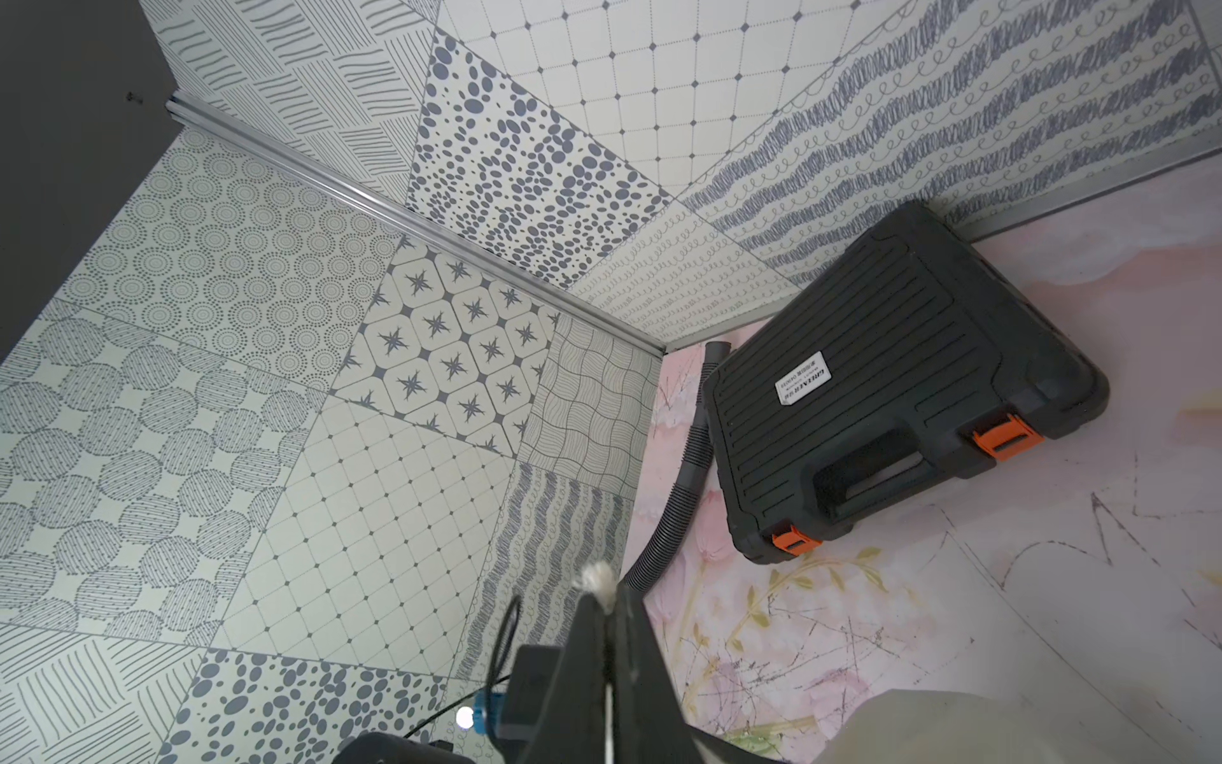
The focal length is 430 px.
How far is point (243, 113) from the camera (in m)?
0.681
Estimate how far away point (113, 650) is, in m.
0.548
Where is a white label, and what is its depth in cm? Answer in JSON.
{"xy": [812, 375], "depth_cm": 52.3}
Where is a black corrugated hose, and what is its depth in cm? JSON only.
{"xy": [659, 552], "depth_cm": 71.8}
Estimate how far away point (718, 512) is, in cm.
68.4
